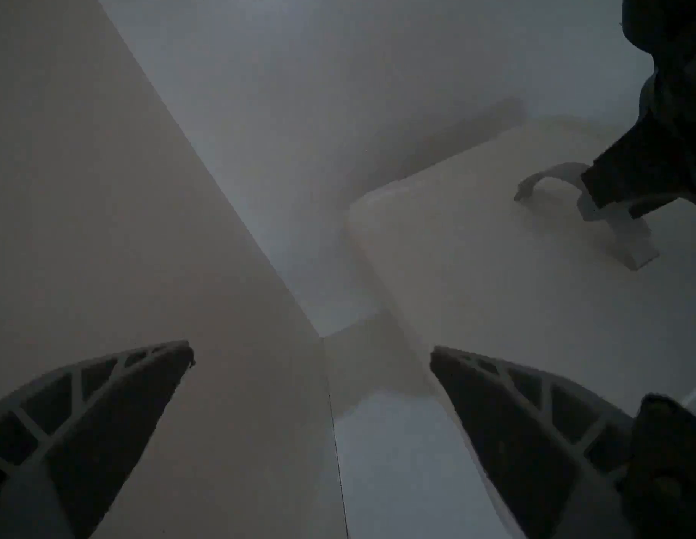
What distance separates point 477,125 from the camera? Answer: 571 millimeters
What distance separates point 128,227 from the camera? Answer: 292 millimeters
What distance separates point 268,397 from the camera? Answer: 405 millimeters
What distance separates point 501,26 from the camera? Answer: 501 millimeters
